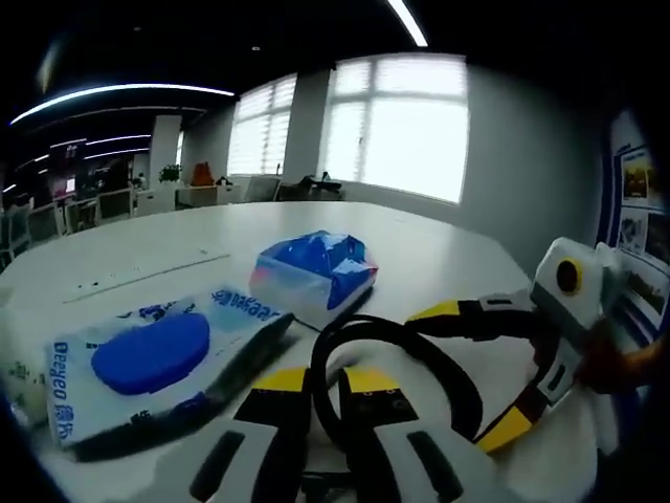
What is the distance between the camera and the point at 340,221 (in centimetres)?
76.0

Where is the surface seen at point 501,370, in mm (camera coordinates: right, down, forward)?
(168, 102, 152)

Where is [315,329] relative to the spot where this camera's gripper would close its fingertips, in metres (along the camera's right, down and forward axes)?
(-0.011, 0.008, 0.077)

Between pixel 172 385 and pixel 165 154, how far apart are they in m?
5.984

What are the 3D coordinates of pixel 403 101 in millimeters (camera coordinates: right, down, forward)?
(780, -1766, 1796)

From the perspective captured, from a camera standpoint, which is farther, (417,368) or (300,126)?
(300,126)

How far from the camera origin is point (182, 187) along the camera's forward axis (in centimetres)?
262.8

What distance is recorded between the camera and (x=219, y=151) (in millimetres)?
3991

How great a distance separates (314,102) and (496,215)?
2.633 m

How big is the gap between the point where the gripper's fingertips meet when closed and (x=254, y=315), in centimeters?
7.2

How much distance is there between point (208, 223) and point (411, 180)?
2011 mm

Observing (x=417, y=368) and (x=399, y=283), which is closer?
(x=417, y=368)

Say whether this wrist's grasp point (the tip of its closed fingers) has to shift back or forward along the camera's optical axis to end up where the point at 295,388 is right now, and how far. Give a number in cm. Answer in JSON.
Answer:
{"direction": "back", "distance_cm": 3.5}

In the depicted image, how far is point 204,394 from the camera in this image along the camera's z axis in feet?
0.301

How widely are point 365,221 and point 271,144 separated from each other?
10.240 ft

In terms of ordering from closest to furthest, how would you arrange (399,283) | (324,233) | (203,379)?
1. (203,379)
2. (324,233)
3. (399,283)

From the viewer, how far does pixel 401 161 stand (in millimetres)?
2028

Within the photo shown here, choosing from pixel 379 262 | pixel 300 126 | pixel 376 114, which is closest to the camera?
pixel 379 262

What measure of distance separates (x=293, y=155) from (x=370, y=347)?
3.183 m

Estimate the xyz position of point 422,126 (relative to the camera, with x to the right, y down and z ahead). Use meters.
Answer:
(0.924, -1.411, 1.774)

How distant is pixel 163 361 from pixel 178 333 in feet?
0.111

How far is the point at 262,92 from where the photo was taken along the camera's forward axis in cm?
302.0

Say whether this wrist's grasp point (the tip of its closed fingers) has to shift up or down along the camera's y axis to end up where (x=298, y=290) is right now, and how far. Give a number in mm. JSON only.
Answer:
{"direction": "up", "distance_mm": 29}

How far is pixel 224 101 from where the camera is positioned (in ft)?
11.689

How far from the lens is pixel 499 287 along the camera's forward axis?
35.9 cm

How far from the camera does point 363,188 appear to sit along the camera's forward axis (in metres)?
2.325

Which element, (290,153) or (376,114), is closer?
(376,114)
